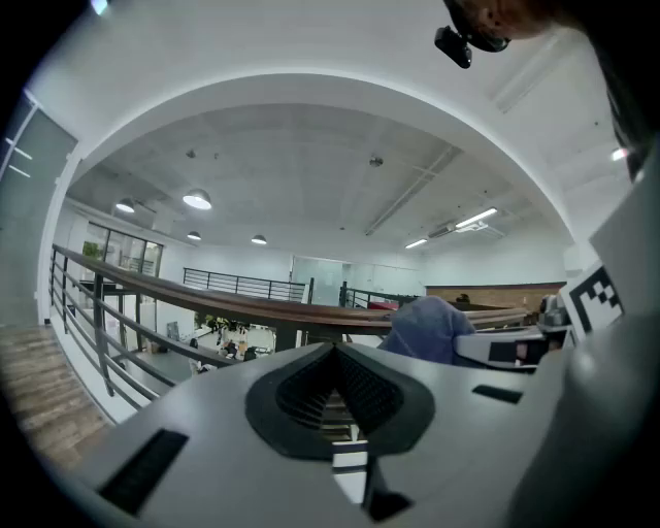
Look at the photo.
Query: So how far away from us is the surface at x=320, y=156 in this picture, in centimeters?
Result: Approximately 296.2cm
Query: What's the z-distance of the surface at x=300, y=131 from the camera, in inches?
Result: Approximately 91.8in
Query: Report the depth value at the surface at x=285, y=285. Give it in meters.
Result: Approximately 6.667m
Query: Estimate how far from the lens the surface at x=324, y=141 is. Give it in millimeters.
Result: Approximately 2569mm
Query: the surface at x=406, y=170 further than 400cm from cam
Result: Nope
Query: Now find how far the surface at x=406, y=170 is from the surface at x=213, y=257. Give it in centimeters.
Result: Approximately 822.8cm
